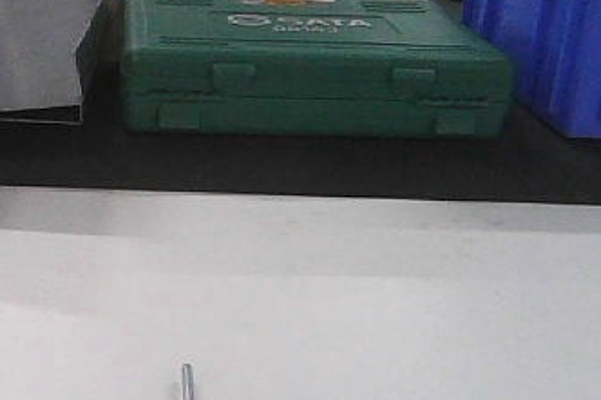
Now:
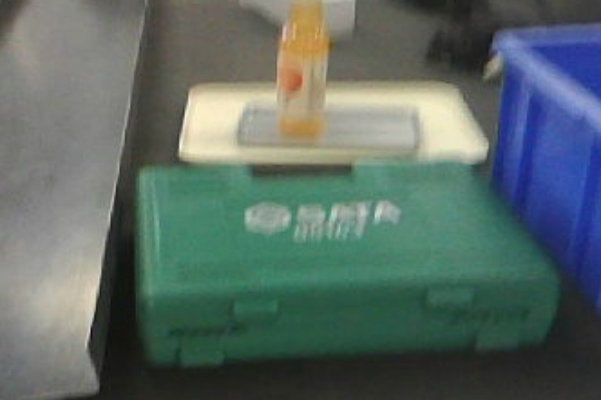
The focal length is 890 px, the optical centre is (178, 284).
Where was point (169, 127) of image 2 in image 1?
hidden
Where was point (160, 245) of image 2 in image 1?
[145, 25]
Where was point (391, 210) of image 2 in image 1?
[364, 23]
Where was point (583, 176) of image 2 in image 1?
out of view
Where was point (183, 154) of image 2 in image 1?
hidden
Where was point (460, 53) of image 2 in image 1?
out of view
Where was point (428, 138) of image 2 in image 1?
hidden
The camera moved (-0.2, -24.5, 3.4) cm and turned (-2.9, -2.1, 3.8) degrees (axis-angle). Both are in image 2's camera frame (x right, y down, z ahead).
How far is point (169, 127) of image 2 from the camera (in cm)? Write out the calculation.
Same point in image 1: hidden, so can't triangulate
Estimated depth ~ 124.1 cm
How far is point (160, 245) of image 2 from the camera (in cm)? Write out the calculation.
Same point in image 1: (145, 25)
Lens distortion: small
Corrected for the turn = (145, 25) rotated by (2.9, 2.1, -3.8) degrees = (158, -23)
Parallax in y = -23 - 245 = -268 px
Pixels from centre = -23 - 284 = -307 px
Depth = (focal length * move down - pixels from centre * move ahead) / parallax = (890 * (-24.5) - (-307) * 3.4) / (-268) = (-21805 - (-1043.8)) / (-268) = -20761.2 / (-268) = 77.5 cm
